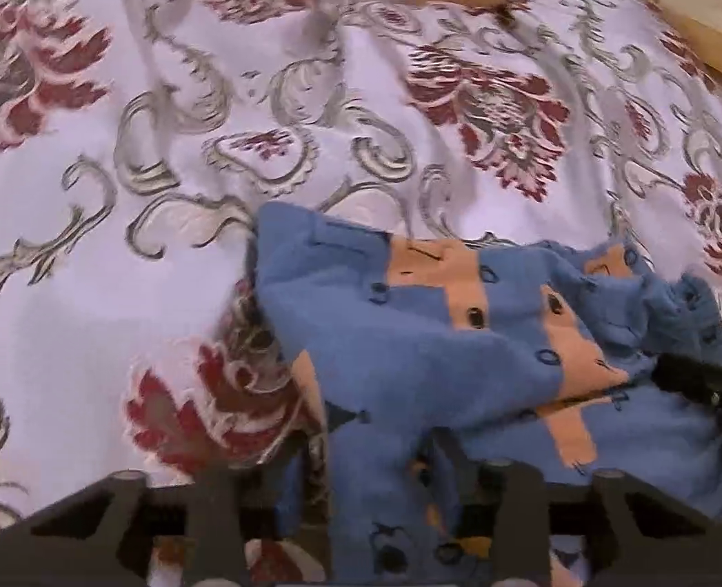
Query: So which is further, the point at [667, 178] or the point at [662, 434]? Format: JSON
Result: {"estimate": "point at [667, 178]"}
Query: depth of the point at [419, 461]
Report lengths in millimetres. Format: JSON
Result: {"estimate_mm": 139}
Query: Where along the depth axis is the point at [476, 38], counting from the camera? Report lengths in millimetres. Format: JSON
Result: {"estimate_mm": 503}
